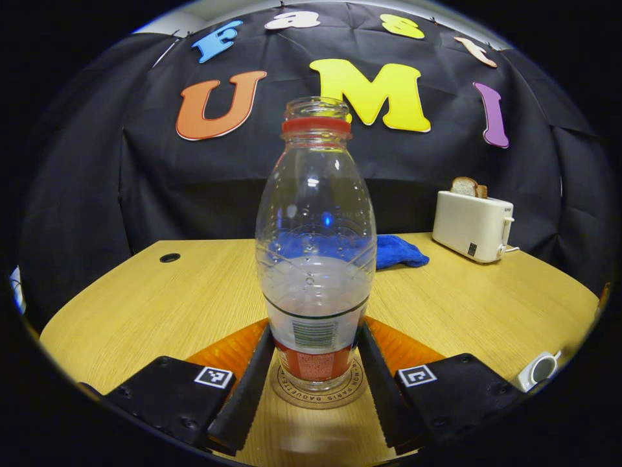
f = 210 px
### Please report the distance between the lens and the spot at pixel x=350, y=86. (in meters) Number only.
0.411

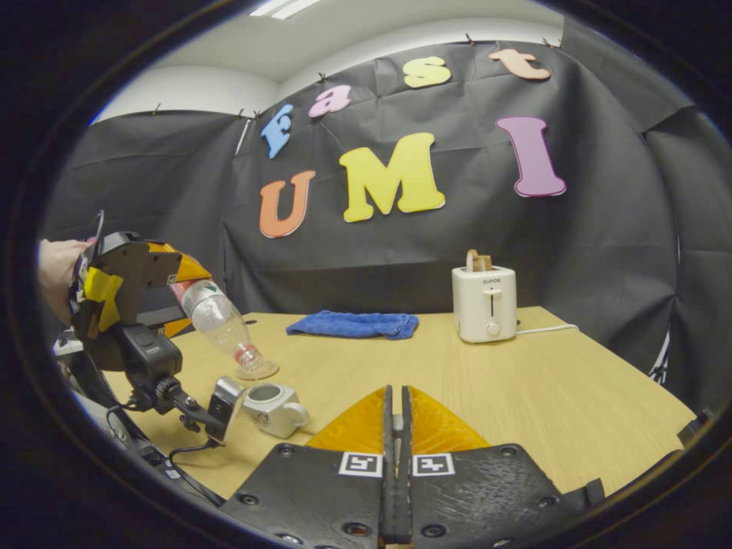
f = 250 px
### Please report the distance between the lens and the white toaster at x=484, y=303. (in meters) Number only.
0.432

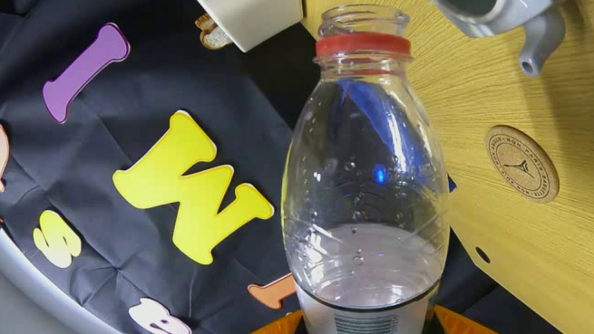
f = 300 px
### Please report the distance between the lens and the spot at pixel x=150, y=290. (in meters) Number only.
0.742

